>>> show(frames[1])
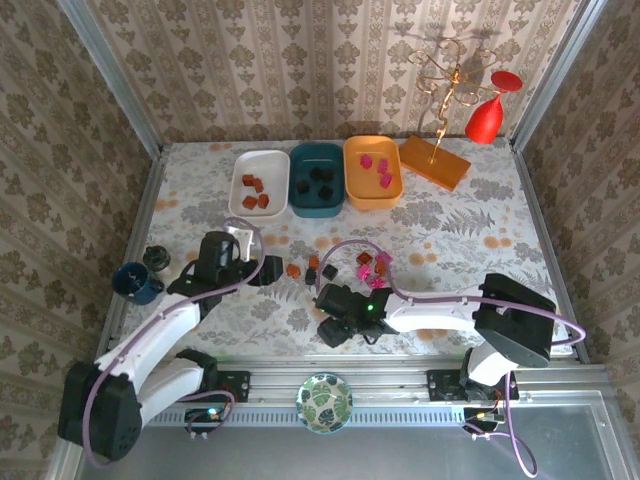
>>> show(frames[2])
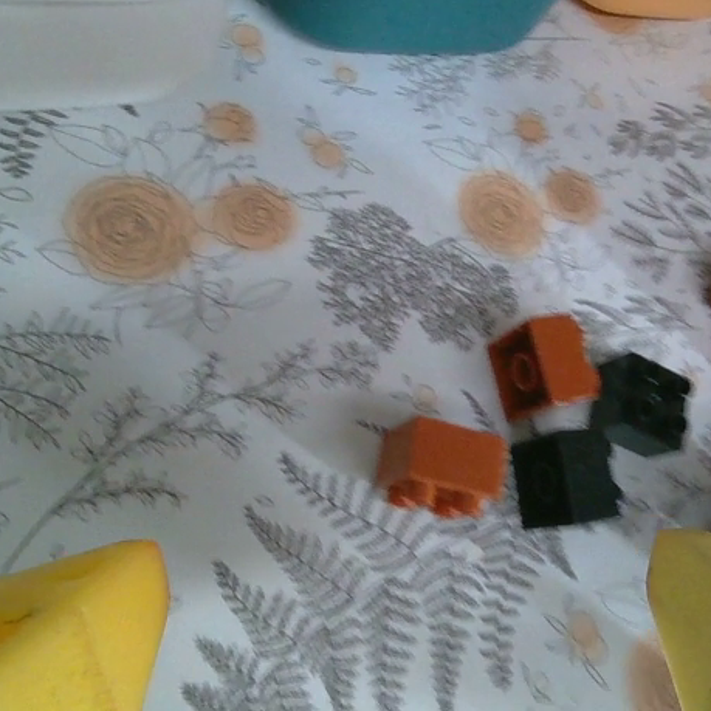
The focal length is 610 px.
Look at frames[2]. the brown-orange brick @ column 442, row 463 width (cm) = 4.1
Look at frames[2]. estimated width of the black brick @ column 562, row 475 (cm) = 3.5
